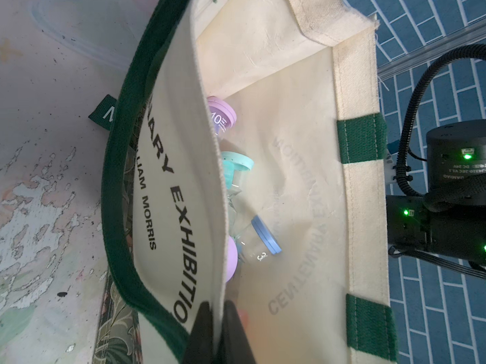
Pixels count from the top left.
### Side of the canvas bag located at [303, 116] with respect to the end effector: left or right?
Right, I think.

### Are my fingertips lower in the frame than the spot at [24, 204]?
Yes.

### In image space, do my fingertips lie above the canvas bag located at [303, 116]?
No.

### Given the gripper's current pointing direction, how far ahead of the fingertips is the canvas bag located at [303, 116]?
About 17.1 cm, forward only.

